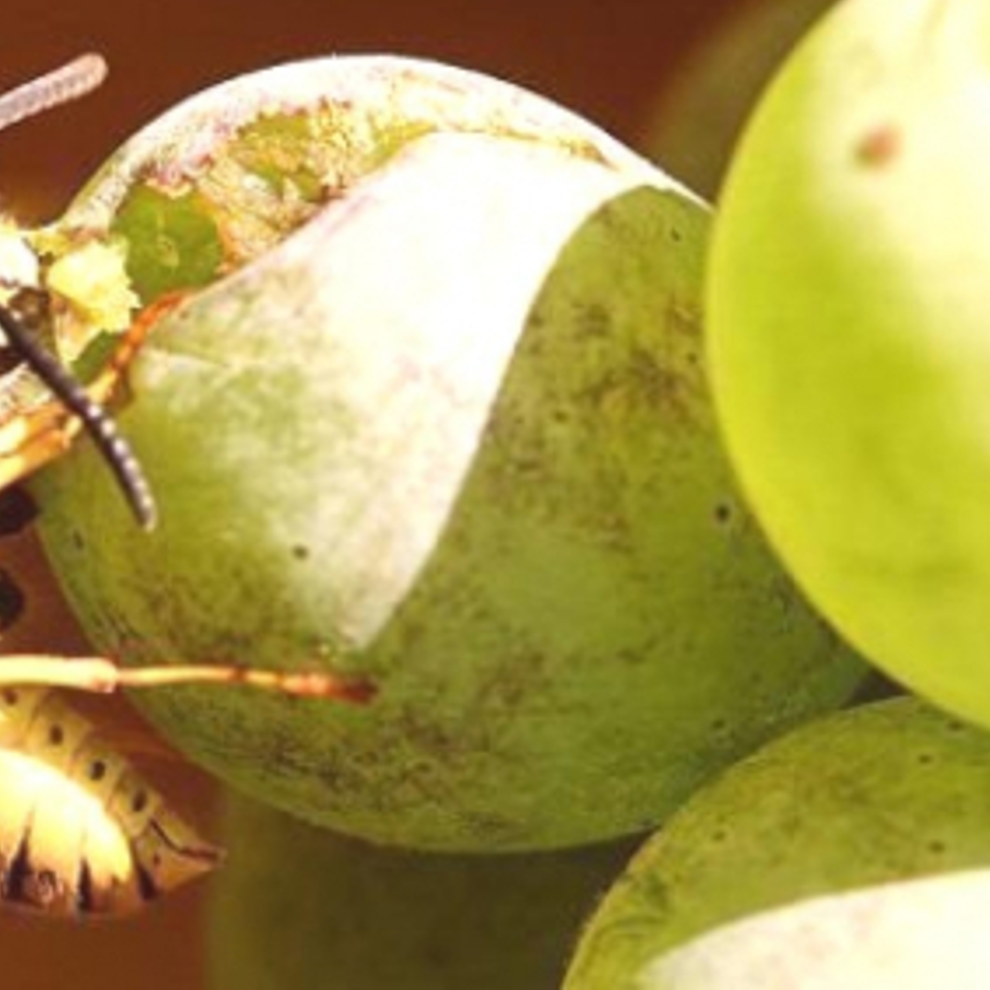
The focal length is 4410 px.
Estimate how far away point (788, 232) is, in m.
0.077
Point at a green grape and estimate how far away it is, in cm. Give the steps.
Location: (432, 467)
Edges: (243, 82), (613, 830)
Size in pixels = √((613 − 243)² + (830 − 82)²) = 835 px
Physical size ≈ 1.6 cm
Depth = focal length × physical size ÷ size in pixels = 4410 × 1.6 ÷ 835 = 8.5 cm
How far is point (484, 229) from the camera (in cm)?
8.4
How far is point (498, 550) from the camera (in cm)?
8.3
